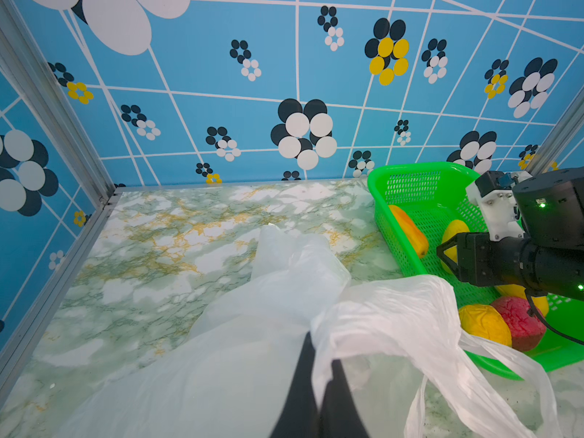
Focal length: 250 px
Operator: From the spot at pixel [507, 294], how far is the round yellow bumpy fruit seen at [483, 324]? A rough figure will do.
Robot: roughly 12 cm
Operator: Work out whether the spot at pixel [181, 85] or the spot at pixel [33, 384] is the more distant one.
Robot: the spot at pixel [181, 85]
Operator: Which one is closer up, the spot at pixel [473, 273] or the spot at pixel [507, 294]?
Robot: the spot at pixel [473, 273]
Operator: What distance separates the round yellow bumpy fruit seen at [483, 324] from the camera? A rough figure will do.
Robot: roughly 31 cm
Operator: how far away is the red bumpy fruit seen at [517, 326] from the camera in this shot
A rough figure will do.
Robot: roughly 32 cm
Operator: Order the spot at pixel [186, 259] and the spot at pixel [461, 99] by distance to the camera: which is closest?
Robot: the spot at pixel [186, 259]
